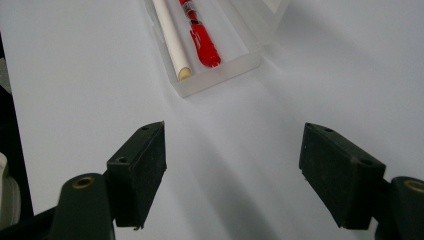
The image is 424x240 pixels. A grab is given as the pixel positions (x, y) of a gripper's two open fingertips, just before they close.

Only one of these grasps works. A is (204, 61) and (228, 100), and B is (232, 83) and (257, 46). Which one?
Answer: A

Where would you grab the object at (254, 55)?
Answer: [[210, 56], [231, 101]]

